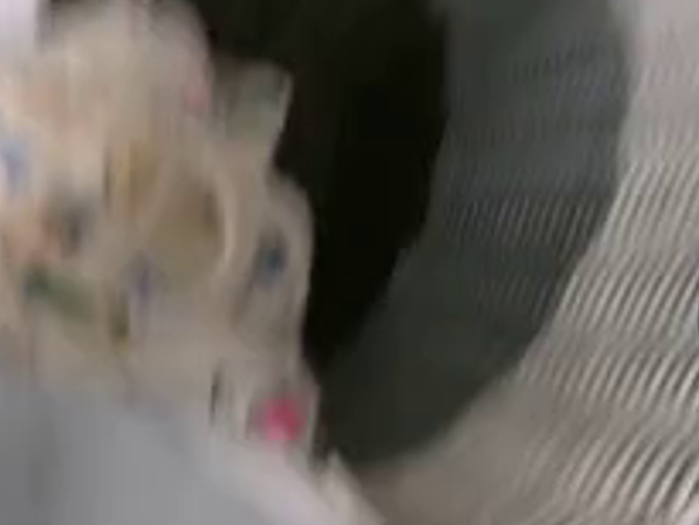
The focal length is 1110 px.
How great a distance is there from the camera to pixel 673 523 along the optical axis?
0.38 m

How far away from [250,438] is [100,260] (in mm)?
78

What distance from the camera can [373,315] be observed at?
0.63m

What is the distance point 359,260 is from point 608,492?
29.2cm

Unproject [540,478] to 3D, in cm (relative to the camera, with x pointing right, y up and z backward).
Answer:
(7.2, -8.4, -43.5)

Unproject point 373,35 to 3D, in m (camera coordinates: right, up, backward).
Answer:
(0.013, 0.143, -0.701)

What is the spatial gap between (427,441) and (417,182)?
8.28 inches

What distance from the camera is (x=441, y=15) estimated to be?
66.0cm

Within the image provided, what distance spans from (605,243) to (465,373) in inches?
3.42

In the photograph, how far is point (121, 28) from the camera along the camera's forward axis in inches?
10.38

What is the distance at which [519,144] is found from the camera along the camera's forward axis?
0.59m

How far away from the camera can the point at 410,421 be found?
1.705 ft

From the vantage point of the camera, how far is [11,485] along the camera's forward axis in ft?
2.29

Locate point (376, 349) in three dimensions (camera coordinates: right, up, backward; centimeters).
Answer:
(1.3, -4.7, -60.0)

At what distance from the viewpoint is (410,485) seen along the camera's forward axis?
466mm

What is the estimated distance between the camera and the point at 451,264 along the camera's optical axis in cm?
60.3
